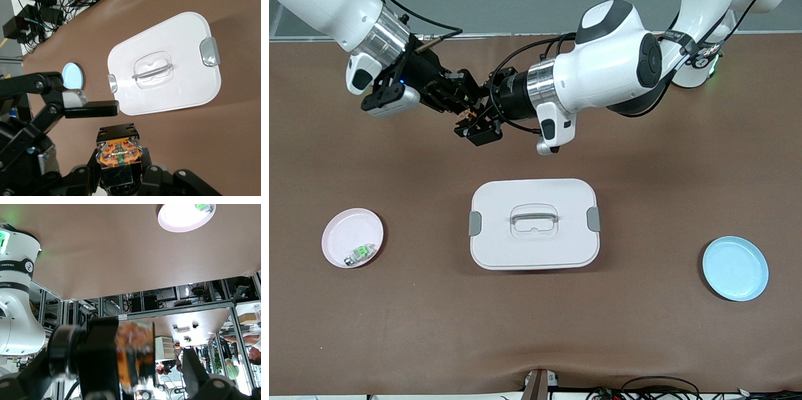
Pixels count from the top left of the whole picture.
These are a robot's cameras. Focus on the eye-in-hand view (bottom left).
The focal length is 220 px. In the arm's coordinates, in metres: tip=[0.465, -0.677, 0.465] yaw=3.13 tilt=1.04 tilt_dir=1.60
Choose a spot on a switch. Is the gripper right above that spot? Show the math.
Switch: pixel (133, 357)
Where the gripper would land: (119, 359)
Offset right in the image ≈ 0.011 m
Offset up in the image ≈ 0.023 m
Image right, in the arm's axes = (cos(yaw), sin(yaw)) = (cos(3.13), sin(3.13)) = (-1.000, 0.012)
Image up, in the arm's axes = (-sin(yaw), cos(yaw)) = (-0.012, -1.000)
Move = offset right × image right + offset up × image up = 0.011 × (-1.000, 0.012) + 0.023 × (-0.012, -1.000) = (-0.011, -0.023) m
New position = tip + move = (0.465, -0.677) + (-0.011, -0.023) = (0.454, -0.700) m
Length of the move = √((-0.011)² + (-0.023)²) = 0.025 m
Lined up (within 0.02 m)? 0.025 ≥ 0.02, so no
